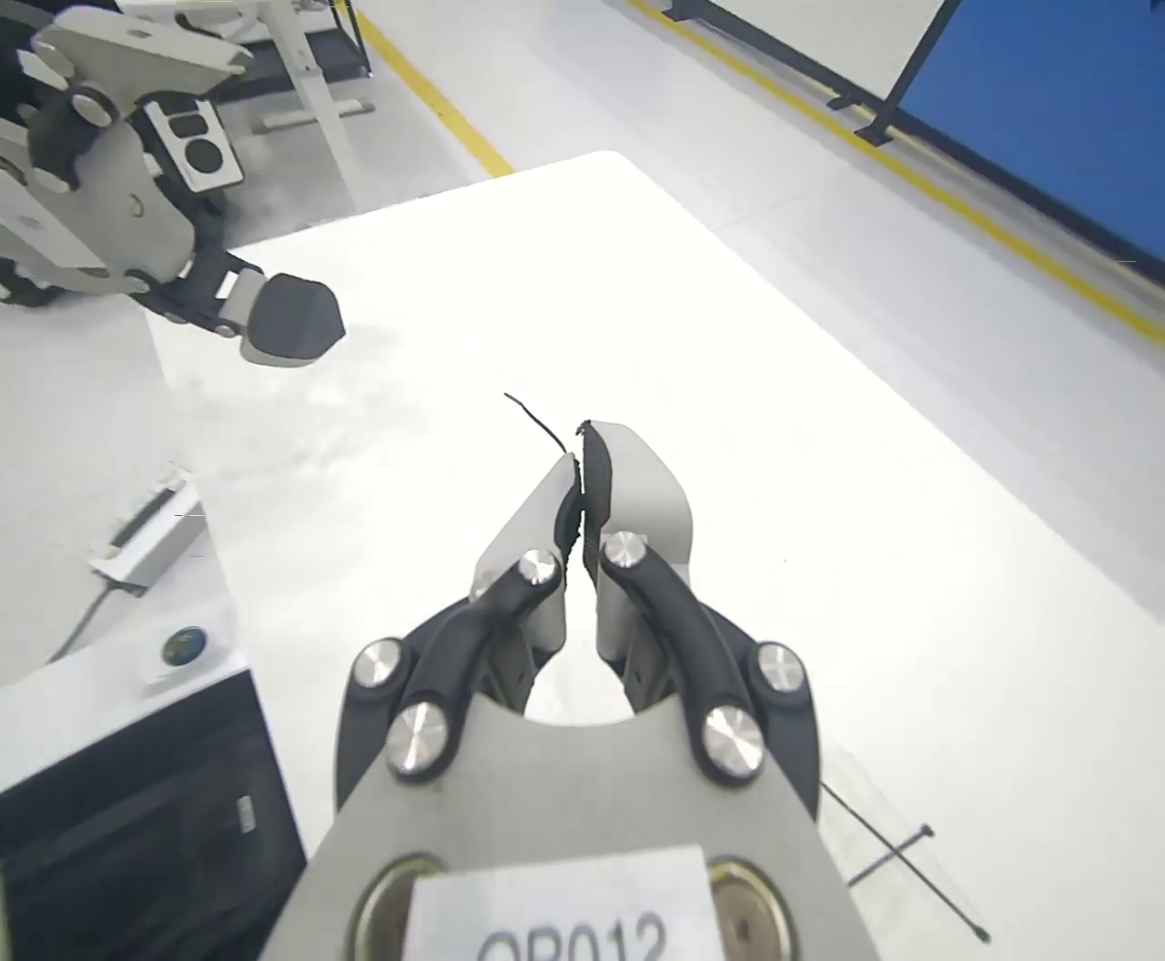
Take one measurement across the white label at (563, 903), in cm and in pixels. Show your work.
Actual size ~ 3.3 cm
Endpoints: (411, 903), (712, 903)
Apparent size = 712 - 411 = 301 px
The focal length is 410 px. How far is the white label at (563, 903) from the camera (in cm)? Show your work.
Depth = focal length * actual size / apparent size = 410 * 3.3 / 301 = 4.5 cm
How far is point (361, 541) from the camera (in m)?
0.306
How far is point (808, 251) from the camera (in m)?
1.482
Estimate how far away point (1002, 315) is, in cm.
139.5
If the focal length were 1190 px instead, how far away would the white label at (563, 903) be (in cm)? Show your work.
Depth = focal length * actual size / apparent size = 1190 * 3.3 / 301 = 13.0 cm
